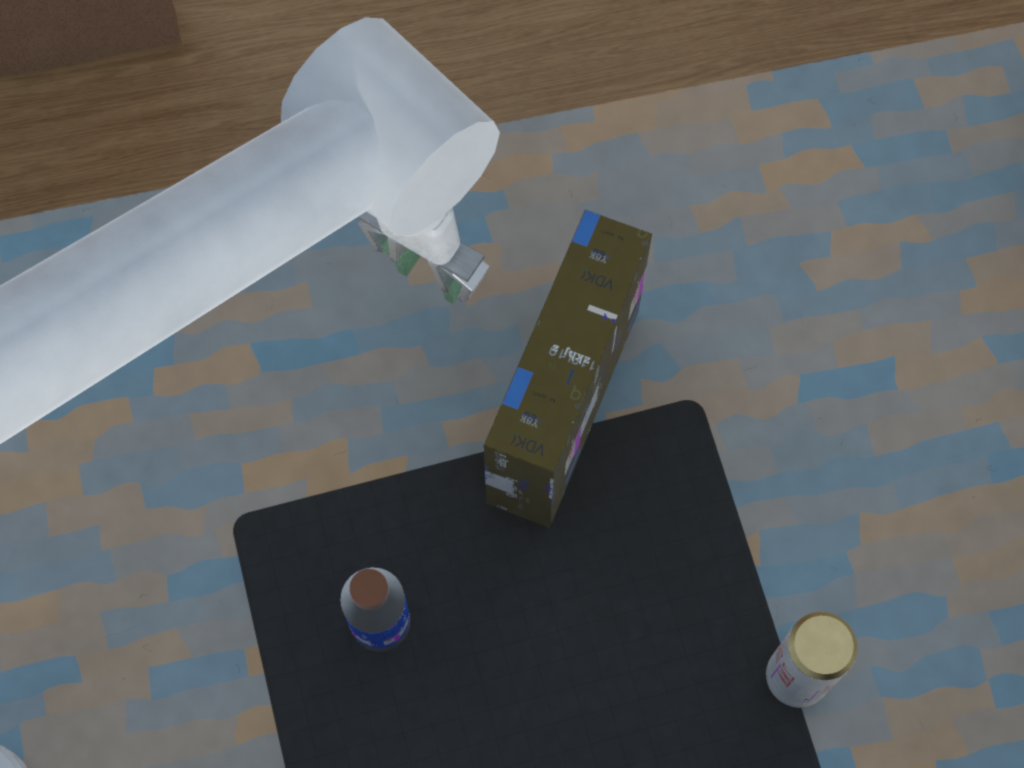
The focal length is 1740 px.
Answer this for the image: pixel [66, 4] closer to the camera than the bottle at [375, 609]? Return JSON.
=> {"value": false}
Answer this for the image: the can at [811, 659] closer to the camera than pixel [226, 127]? Return JSON.
=> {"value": true}
Answer this for the image: pixel [390, 624] closer to the camera than pixel [535, 232]? Return JSON.
=> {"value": true}
Answer this for the image: pixel [592, 399] closer to the camera than pixel [258, 104]? Return JSON.
=> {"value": true}
depth of the box at [565, 368]
Give it in m. Return JSON.
=> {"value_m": 1.37}
Along the viewing direction, how far away is pixel [822, 697] in m? Return JSON.
=> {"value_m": 1.44}
